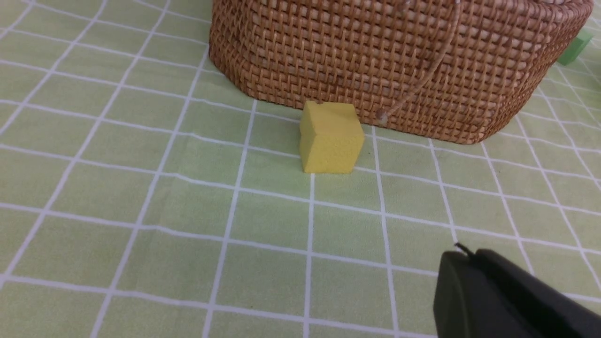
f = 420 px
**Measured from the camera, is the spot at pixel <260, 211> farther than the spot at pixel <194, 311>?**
yes

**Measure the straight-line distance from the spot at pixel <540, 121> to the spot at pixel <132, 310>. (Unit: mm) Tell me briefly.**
Around 413 mm.

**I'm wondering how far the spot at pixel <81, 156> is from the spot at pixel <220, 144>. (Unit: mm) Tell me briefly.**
Just about 85 mm.

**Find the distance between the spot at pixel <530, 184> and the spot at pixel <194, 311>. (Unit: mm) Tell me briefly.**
Somewhere around 289 mm.

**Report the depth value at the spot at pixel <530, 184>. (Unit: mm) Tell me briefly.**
About 354 mm.

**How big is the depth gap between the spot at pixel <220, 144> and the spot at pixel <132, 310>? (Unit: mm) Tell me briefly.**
By about 94 mm.

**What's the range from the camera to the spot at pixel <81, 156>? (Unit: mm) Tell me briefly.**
Approximately 254 mm.

